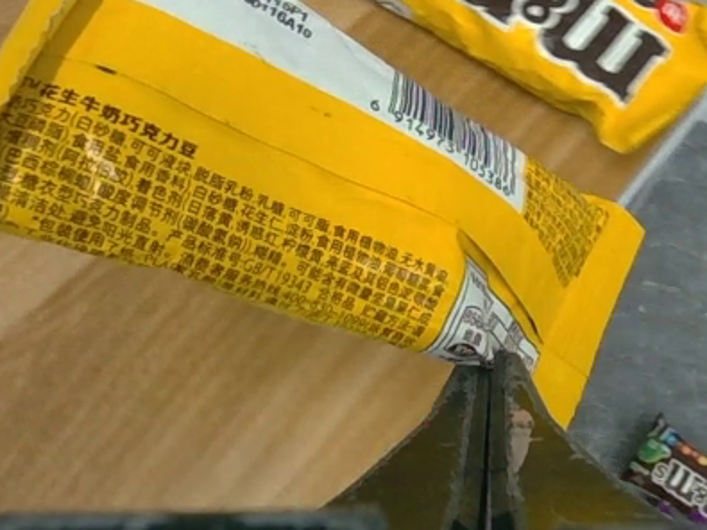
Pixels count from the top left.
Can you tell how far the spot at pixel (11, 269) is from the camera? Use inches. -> 8.5 inches.
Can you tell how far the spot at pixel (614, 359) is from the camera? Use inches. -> 24.1 inches.
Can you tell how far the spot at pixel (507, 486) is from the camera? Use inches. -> 3.2 inches.
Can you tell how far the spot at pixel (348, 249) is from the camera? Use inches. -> 5.0 inches.
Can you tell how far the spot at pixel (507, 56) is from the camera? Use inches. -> 8.3 inches.
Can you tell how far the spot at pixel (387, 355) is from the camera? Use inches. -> 7.9 inches.
